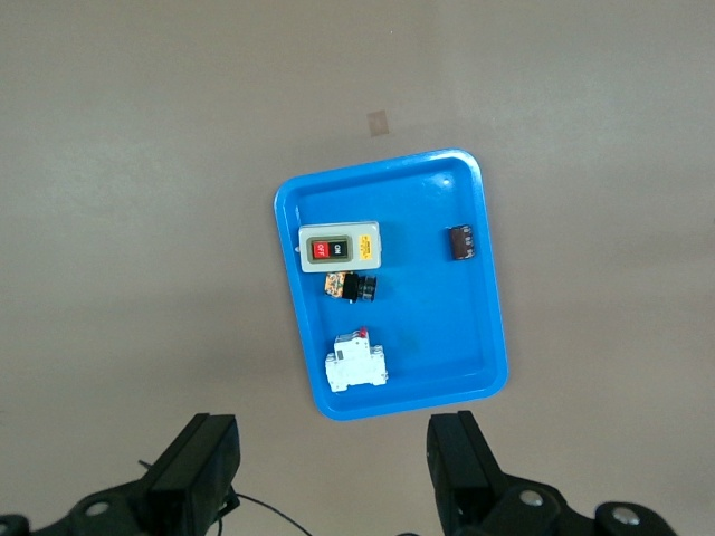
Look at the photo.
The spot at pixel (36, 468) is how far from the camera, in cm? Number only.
65.1
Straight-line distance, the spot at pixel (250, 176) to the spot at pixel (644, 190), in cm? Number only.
52.0
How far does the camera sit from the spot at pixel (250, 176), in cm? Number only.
57.6
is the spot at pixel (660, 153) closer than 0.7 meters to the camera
yes
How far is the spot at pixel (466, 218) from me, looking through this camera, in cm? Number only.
56.8
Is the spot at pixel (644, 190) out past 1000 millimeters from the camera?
no
